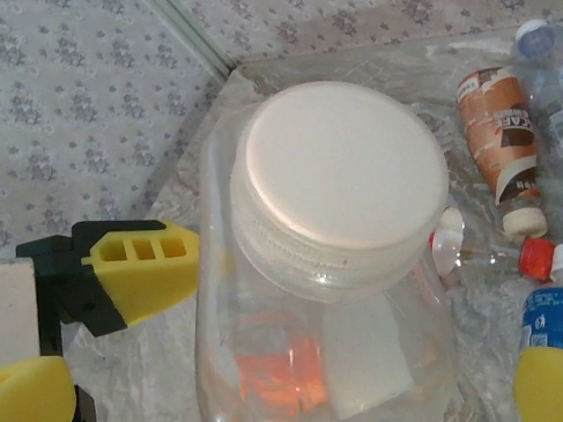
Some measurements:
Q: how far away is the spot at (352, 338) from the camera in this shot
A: It's 96 mm away.
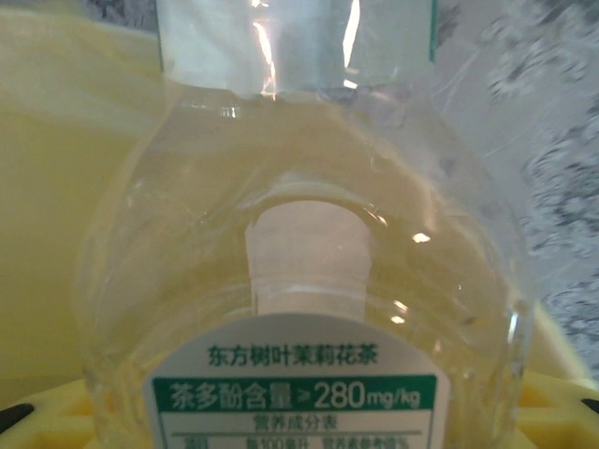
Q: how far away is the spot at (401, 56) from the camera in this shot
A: It's 129 mm away.
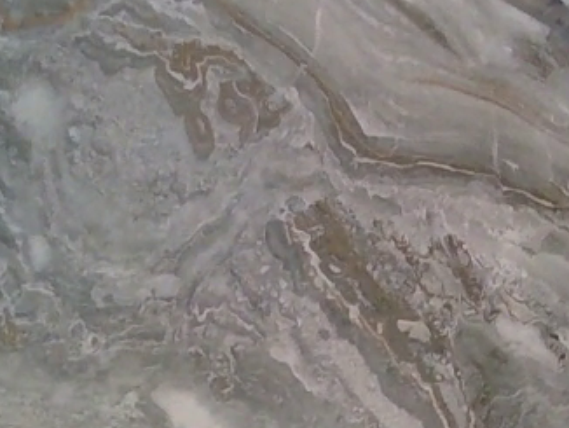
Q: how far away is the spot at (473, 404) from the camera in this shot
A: It's 269 mm away.
